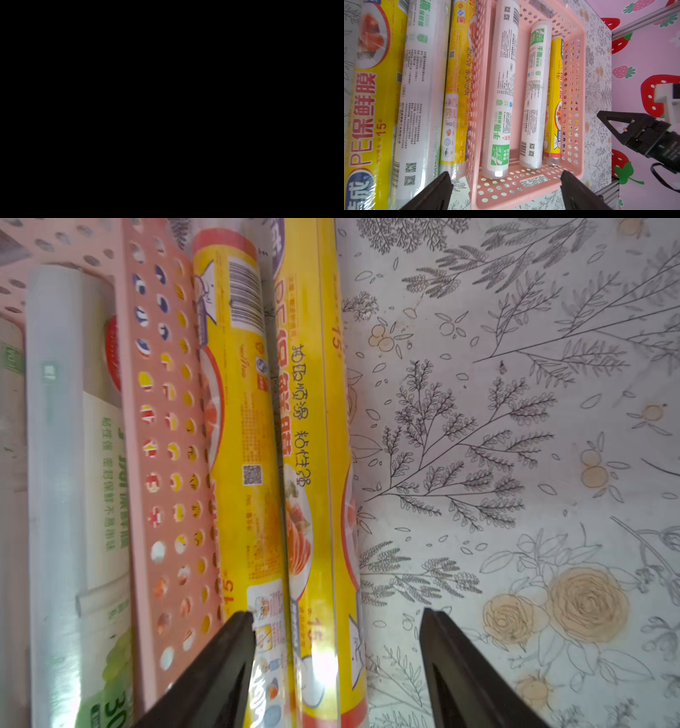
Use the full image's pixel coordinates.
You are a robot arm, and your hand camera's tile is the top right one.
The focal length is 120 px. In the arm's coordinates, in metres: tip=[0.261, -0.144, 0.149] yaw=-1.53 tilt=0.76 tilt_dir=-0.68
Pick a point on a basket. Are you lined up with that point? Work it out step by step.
Basket: pixel (534, 196)
Going straight down, the gripper lands at: (473, 148)
Gap right in the image ≈ 0.086 m
Gap up in the image ≈ -0.073 m
Image right, in the arm's axes = (cos(yaw), sin(yaw)) = (cos(-1.53), sin(-1.53)) = (0.041, -0.999)
Image up, in the arm's axes = (-sin(yaw), cos(yaw)) = (0.999, 0.041)
Move = gap right * image right + gap up * image up = 0.086 * (0.041, -0.999) + (-0.073) * (0.999, 0.041) = (-0.069, -0.089) m
New position = tip + move = (0.261, -0.144) + (-0.069, -0.089) = (0.192, -0.233) m
Distance to move = sqrt((-0.069)^2 + (-0.089)^2) = 0.113 m
Lined up (within 0.02 m)? 0.113 >= 0.02, so no
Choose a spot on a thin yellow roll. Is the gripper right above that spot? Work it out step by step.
Thin yellow roll: pixel (458, 91)
Going straight down, the gripper lands at: (473, 148)
Gap right in the image ≈ -0.023 m
Gap up in the image ≈ 0.079 m
Image right, in the arm's axes = (cos(yaw), sin(yaw)) = (cos(-1.53), sin(-1.53)) = (0.041, -0.999)
Image up, in the arm's axes = (-sin(yaw), cos(yaw)) = (0.999, 0.041)
Move = gap right * image right + gap up * image up = -0.023 * (0.041, -0.999) + 0.079 * (0.999, 0.041) = (0.078, 0.026) m
New position = tip + move = (0.261, -0.144) + (0.078, 0.026) = (0.339, -0.118) m
Distance to move = sqrt(0.078^2 + 0.026^2) = 0.082 m
Lined up (within 0.02 m)? 0.082 >= 0.02, so no
